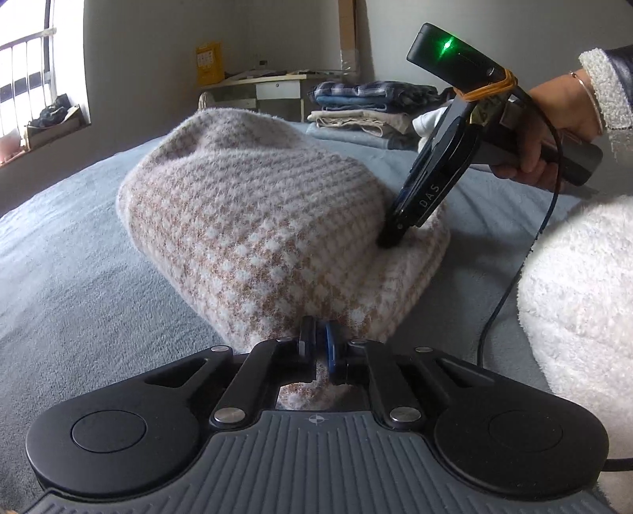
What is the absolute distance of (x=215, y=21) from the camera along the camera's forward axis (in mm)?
1411

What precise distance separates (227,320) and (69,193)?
0.654 meters

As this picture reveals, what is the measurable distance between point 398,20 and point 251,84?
3.084 ft

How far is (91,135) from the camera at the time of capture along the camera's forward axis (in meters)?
1.109

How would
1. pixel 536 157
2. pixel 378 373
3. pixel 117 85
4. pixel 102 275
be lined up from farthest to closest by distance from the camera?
pixel 117 85 > pixel 102 275 > pixel 536 157 > pixel 378 373

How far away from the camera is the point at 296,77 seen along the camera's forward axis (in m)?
1.267

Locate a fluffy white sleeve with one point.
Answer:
(585, 300)

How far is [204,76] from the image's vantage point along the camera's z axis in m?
1.452

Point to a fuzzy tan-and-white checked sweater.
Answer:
(254,205)

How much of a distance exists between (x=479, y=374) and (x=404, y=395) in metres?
0.027

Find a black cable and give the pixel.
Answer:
(505, 296)

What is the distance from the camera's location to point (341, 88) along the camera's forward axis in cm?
55.6

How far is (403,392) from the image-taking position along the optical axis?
0.227 feet

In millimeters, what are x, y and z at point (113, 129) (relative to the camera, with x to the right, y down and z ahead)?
(-1099, -707, 1203)

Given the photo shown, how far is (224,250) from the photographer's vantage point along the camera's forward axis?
0.545 feet

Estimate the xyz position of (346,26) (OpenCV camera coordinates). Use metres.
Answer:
(0.168, -1.377, 1.342)

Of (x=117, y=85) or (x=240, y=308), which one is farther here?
(x=117, y=85)

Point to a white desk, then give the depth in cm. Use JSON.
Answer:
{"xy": [273, 85], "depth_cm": 134.4}

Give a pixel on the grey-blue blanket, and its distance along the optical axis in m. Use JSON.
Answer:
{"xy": [70, 257], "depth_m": 0.270}

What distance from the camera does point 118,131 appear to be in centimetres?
123.3

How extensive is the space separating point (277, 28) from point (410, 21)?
877 mm

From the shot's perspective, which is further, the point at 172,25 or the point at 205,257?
the point at 172,25
